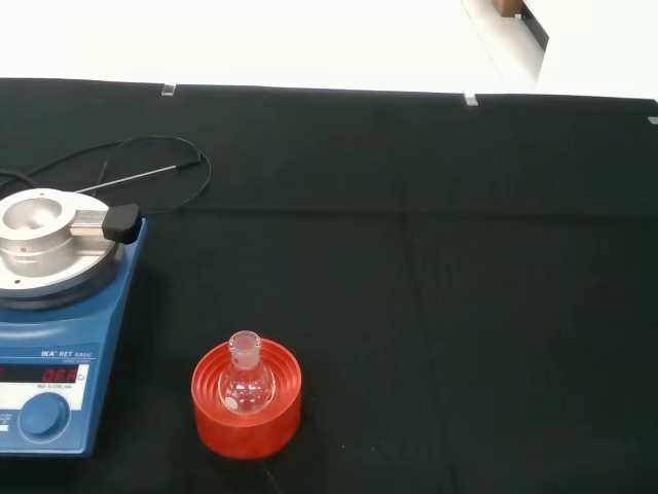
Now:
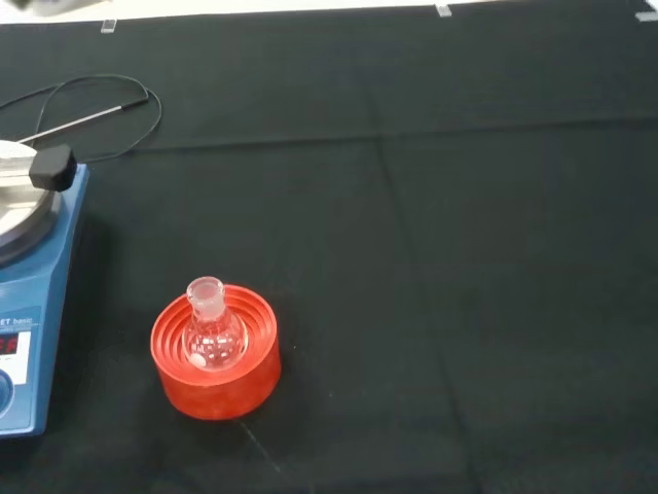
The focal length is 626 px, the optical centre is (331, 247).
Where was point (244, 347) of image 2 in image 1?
[271, 395]
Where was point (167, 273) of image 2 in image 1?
[206, 321]
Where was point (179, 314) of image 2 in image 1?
[217, 360]
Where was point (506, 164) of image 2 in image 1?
[516, 249]
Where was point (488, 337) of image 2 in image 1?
[488, 407]
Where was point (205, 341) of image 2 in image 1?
[238, 387]
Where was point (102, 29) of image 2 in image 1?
[162, 92]
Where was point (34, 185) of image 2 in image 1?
[104, 237]
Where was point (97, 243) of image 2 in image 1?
[146, 289]
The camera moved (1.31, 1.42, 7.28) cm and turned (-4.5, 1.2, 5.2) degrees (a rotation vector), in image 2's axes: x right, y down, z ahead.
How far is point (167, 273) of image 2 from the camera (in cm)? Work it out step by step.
Match in image 1: (206, 321)
Lens distortion: small
Without the rotation = (206, 321) rotated by (4.5, -1.2, -5.2) degrees = (198, 283)
Shift in x = 198 - 167 = 31 px
Pixels from centre = 198 - 331 = -133 px
Depth = (focal length * move right - pixels from centre * move ahead) / shift = (626 * 1.31 - (-133) * 7.28) / 31 = (820.06 - (-968.24)) / 31 = 1788.3 / 31 = 57.7 cm
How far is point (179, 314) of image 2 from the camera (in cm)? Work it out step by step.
Match in image 1: (217, 360)
Lens distortion: small
Without the rotation = (217, 360) rotated by (4.5, -1.2, -5.2) degrees = (213, 321)
Shift in x = 213 - 179 = 34 px
Pixels from centre = 213 - 331 = -118 px
Depth = (focal length * move right - pixels from centre * move ahead) / shift = (626 * 1.31 - (-118) * 7.28) / 34 = (820.06 - (-859.04)) / 34 = 1679.1 / 34 = 49.4 cm
